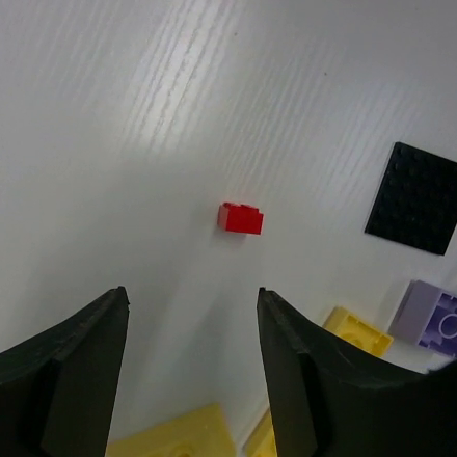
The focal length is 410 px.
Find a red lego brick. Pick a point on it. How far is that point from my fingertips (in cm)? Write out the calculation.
Where the fingertips would meet: pixel (191, 300), depth ≈ 14.9 cm
Red lego brick: pixel (241, 218), depth ≈ 17.8 cm
Forward = object depth - fingertip depth = 17.8 - 14.9 = 2.9 cm
Right of the fingertips ≈ 2.1 cm
Down from the fingertips ≈ -3.2 cm
Total distance = √(forward² + right² + down²) = √(2.9² + 2.1² + (-3.2)²) = 4.8 cm
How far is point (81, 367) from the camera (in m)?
0.098
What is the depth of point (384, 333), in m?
0.208
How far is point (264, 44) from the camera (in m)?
0.184
